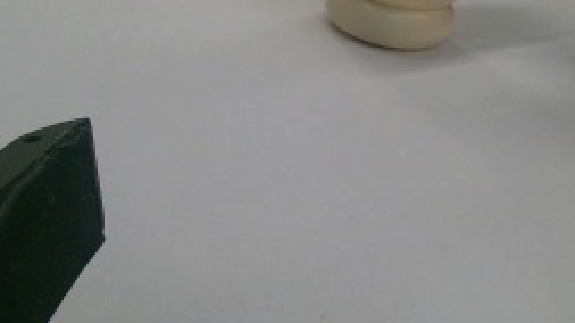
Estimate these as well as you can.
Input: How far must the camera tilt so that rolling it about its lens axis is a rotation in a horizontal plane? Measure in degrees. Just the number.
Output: 53
